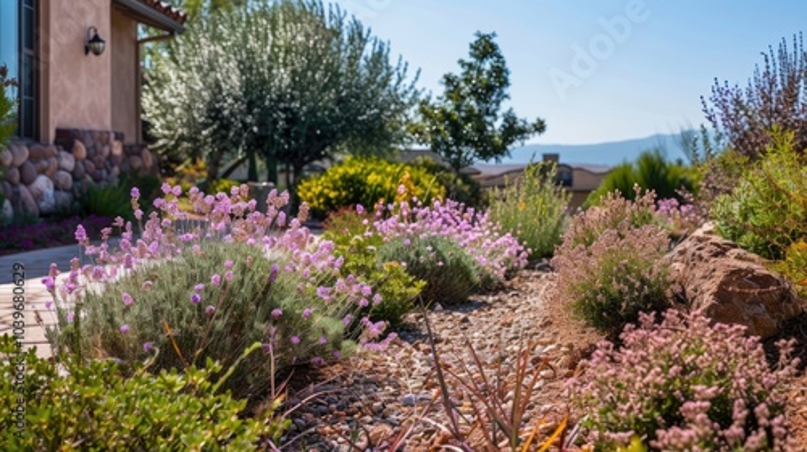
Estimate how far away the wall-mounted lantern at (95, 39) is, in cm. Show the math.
Opposite edges: (94, 26), (94, 55)
Real size ≈ 41.5 cm
Size in pixels = 55 - 26 = 29 px
Focal length ≈ 870 px
Distance from the camera = focal length × real size / size in pixels = 870 × 41.5 / 29 = 1245.0 cm
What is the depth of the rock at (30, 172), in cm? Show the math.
Opposite edges: (28, 160), (28, 184)
Real size ≈ 30.1 cm
Size in pixels = 184 - 160 = 24 px
Distance from the camera = focal length × real size / size in pixels = 870 × 30.1 / 24 = 1091.1 cm
